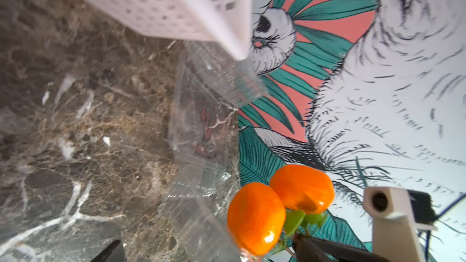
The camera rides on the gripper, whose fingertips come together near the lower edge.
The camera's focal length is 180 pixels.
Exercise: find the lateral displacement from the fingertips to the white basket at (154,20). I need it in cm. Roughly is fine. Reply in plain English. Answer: Approximately 4 centimetres left.
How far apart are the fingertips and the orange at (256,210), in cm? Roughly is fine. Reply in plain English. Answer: 8 centimetres.
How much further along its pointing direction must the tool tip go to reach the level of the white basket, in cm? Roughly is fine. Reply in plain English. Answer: Looks like 10 centimetres.
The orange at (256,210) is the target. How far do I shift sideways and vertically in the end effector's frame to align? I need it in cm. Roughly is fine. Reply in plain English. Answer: It's 4 centimetres right and 3 centimetres down in the gripper's frame.
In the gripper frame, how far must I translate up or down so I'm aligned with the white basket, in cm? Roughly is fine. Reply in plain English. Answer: Shift 11 centimetres up to line up.
